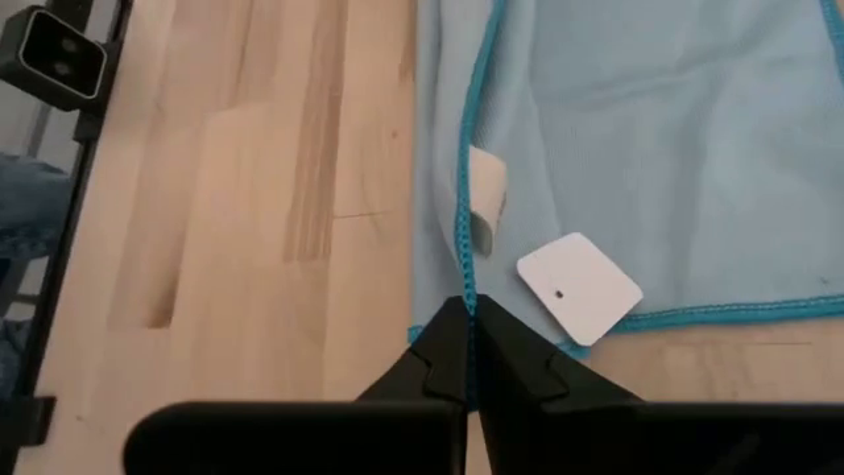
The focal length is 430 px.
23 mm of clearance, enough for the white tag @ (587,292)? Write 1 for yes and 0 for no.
0
